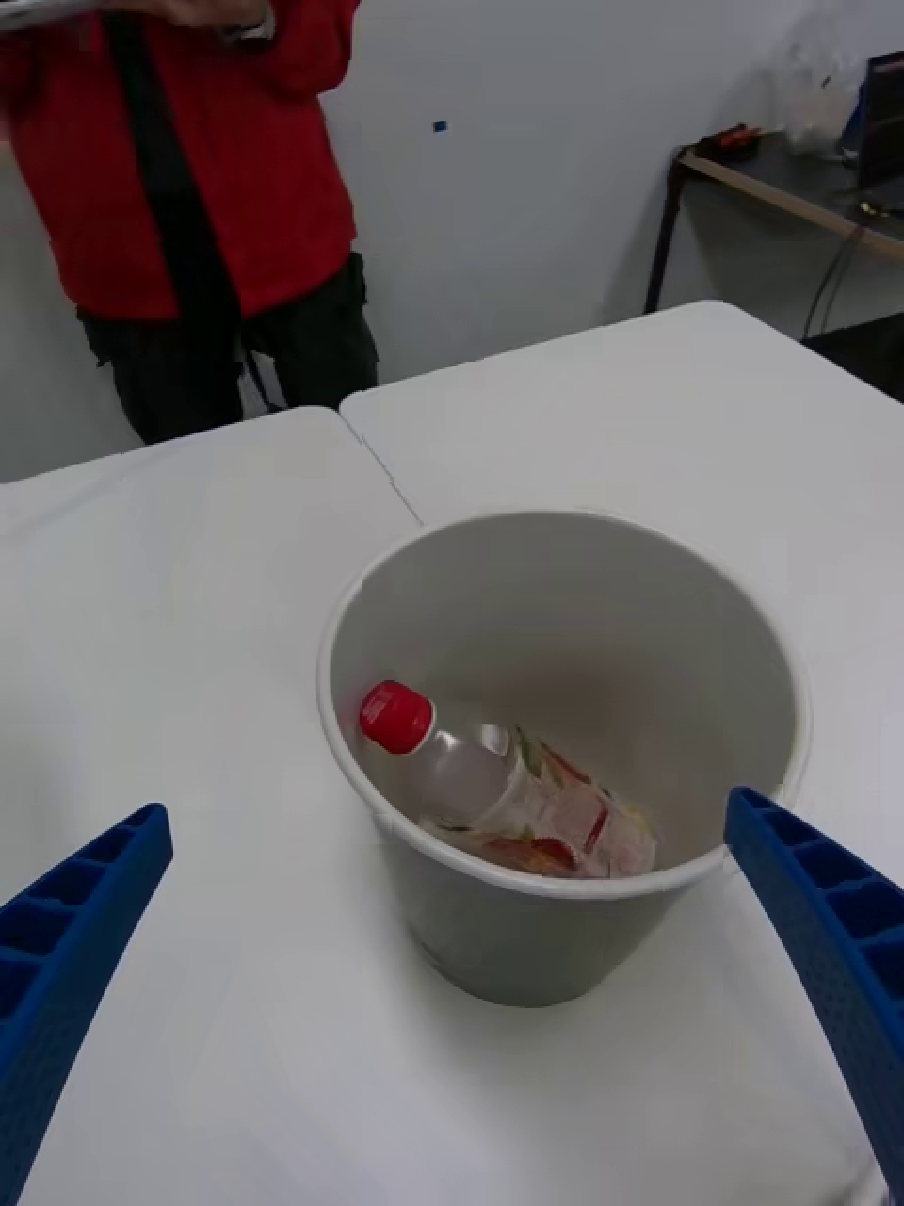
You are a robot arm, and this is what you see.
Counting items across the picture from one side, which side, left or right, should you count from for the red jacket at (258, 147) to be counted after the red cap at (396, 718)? right
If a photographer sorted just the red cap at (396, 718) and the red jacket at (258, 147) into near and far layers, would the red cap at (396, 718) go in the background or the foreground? the foreground
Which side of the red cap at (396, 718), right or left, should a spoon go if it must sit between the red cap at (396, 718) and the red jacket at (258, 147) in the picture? left
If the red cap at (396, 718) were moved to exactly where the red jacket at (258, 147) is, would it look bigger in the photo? no
